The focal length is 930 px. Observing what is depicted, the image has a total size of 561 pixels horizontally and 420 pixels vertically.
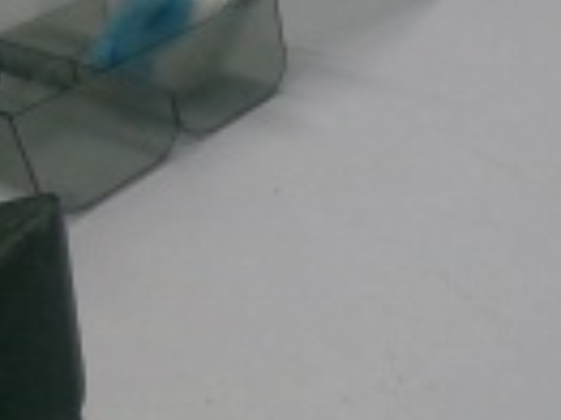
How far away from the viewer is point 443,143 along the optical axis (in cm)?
34.1

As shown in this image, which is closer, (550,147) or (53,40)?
(550,147)

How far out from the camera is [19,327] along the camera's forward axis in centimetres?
8.3

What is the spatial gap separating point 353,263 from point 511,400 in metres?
0.077

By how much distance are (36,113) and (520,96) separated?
7.10 inches

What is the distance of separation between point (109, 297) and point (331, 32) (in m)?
0.202

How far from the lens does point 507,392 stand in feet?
0.759

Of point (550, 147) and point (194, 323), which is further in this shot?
point (550, 147)

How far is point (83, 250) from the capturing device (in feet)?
1.052

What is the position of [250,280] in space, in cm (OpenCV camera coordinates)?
(-0.8, 2.1, 29.0)

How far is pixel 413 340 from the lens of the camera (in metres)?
0.254

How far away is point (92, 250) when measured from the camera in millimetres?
320

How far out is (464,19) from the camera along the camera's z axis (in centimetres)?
43.5

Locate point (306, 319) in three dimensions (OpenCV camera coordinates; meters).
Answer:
(0.008, 0.031, 0.270)

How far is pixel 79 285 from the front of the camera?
305 millimetres

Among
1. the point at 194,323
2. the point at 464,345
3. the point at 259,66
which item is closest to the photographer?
the point at 464,345

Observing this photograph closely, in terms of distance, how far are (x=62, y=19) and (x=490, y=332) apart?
12.00 inches
